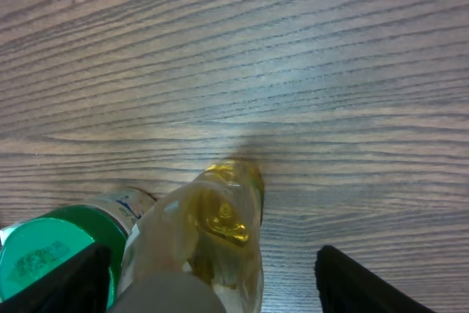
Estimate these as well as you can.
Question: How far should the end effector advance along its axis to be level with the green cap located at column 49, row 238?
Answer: 3.7 centimetres

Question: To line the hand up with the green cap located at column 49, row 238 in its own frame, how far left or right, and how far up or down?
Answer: Left: 8.5 centimetres, down: 2.4 centimetres

